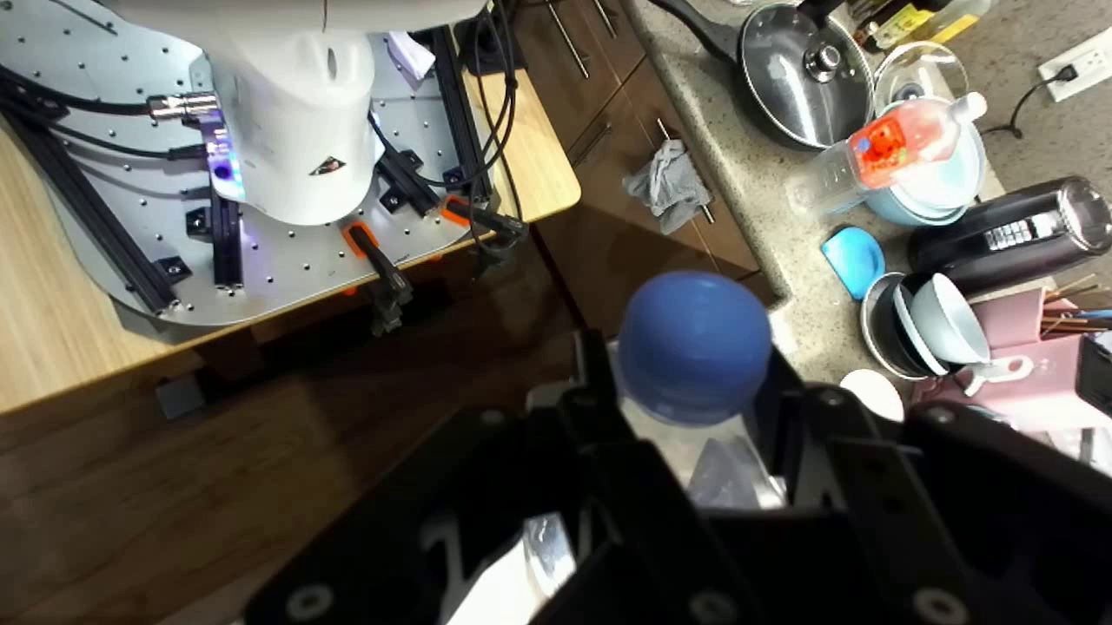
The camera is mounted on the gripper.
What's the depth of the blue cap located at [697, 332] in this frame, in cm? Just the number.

13.7

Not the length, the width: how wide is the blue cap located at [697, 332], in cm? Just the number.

3.3

